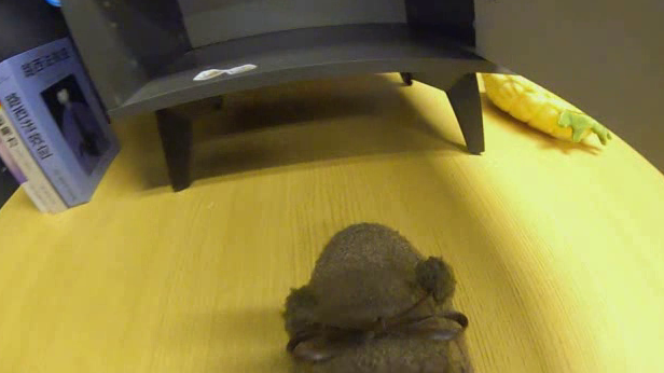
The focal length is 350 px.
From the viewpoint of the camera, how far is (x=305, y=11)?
504 mm

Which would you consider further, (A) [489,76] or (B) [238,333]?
(A) [489,76]

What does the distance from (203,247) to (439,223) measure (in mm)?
214

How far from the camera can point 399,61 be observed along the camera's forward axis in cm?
32.4

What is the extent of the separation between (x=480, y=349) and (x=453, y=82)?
0.315 metres

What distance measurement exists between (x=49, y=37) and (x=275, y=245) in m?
0.470

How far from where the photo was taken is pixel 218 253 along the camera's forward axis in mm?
292

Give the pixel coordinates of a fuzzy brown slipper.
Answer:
[377,308]

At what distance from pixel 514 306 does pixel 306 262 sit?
0.169 metres

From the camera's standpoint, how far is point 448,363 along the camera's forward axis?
12.5 centimetres

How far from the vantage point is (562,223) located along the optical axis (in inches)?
11.74

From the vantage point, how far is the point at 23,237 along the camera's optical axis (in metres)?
0.352

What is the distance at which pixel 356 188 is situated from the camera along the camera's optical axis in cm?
35.7

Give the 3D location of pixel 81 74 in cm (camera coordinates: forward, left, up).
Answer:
(42.1, 36.4, 22.4)

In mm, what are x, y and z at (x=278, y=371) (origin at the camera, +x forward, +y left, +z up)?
(195, 32, -134)

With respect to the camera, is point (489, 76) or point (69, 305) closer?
point (69, 305)

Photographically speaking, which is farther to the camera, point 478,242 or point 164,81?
point 164,81

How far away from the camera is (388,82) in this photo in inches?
24.62
